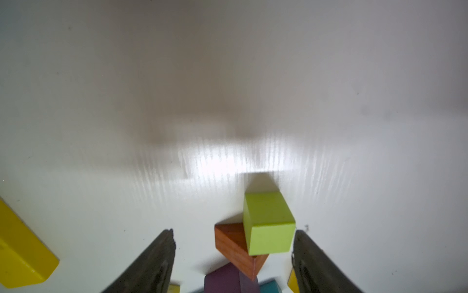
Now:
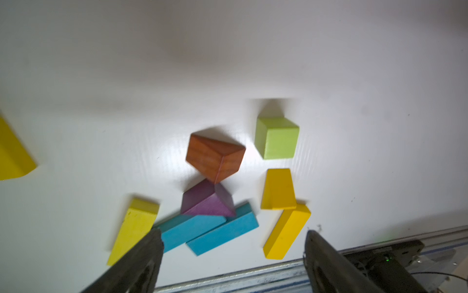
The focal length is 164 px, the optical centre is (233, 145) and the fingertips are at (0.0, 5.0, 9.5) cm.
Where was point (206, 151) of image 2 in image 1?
[235, 247]
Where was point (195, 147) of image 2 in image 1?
[222, 239]
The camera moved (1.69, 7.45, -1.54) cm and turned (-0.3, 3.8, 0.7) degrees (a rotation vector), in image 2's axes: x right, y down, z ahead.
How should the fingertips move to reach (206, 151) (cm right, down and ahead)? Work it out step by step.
Same point in image 1: (235, 247)
Lens distortion: small
Without the rotation = (235, 247) rotated by (0.3, -3.8, -0.7) degrees = (225, 246)
Disparity in y = 246 − 151 = 95 px
Pixels from centre = 246 − 145 = 101 px
Depth = (focal length × move down − pixels from centre × move ahead) ÷ disparity = (164 × 7.45 − 101 × (-1.54)) ÷ 95 = (1221.8 − (-155.54)) ÷ 95 = 1377.34 ÷ 95 = 14.5 cm
Right of the camera = (x − centre x) × depth ÷ focal length = (206 − 233) × 14.5 ÷ 164 = -2.4 cm
Down from the camera = (y − centre y) × depth ÷ focal length = (151 − 145) × 14.5 ÷ 164 = 0.5 cm
Offset = (right, down, depth) − fingertips = (-2.4, 0.5, 14.5) − (0.0, 5.0, 9.5) = (-2.4, -4.5, 5.0) cm
Would closing now pinch that exact spot? no
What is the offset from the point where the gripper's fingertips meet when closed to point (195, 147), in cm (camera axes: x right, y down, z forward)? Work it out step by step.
Same point in image 1: (222, 239)
Lens distortion: small
Without the rotation = (222, 239) rotated by (0.3, -3.8, -0.7) degrees = (212, 239)
Disparity in y = 239 − 147 = 92 px
Pixels from centre = 239 − 145 = 94 px
Depth = (focal length × move down − pixels from centre × move ahead) ÷ disparity = (164 × 7.45 − 94 × (-1.54)) ÷ 92 = (1221.8 − (-144.76)) ÷ 92 = 1366.56 ÷ 92 = 14.9 cm
Right of the camera = (x − centre x) × depth ÷ focal length = (195 − 233) × 14.9 ÷ 164 = -3.5 cm
Down from the camera = (y − centre y) × depth ÷ focal length = (147 − 145) × 14.9 ÷ 164 = 0.2 cm
Offset = (right, down, depth) − fingertips = (-3.5, 0.2, 14.9) − (0.0, 5.0, 9.5) = (-3.5, -4.8, 5.4) cm
Would closing now pinch that exact spot? no
